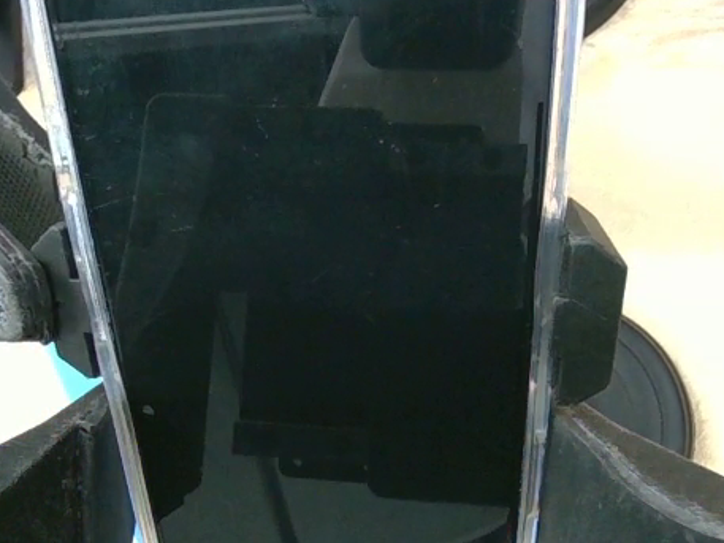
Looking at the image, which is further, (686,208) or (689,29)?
(689,29)

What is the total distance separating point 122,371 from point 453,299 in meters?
0.055

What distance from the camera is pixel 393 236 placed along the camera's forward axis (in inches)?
4.06

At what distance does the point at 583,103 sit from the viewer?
333 mm

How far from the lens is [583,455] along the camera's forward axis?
4.28 inches

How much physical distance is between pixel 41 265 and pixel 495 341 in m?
0.076

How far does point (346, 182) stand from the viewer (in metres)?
0.101

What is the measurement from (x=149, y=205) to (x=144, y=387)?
0.102 feet

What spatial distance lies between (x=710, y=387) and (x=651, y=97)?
13.3 cm

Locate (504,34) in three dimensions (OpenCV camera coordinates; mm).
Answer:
(19, -32, 95)

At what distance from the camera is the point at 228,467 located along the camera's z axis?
0.116m

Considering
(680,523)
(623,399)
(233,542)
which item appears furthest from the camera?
(623,399)

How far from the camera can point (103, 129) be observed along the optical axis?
0.099 m

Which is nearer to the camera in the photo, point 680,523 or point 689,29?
point 680,523

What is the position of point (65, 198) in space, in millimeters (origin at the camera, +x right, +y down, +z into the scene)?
(-45, -11, 103)

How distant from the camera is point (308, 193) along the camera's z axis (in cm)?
10.1

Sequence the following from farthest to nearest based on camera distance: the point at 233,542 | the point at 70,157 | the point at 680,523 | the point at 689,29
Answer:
1. the point at 689,29
2. the point at 233,542
3. the point at 70,157
4. the point at 680,523

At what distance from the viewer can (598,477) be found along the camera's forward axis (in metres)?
0.103

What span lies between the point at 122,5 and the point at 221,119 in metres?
0.019

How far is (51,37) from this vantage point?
3.70 inches

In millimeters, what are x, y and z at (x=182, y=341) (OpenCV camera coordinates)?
(-29, 11, 109)

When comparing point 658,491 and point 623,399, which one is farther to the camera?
point 623,399
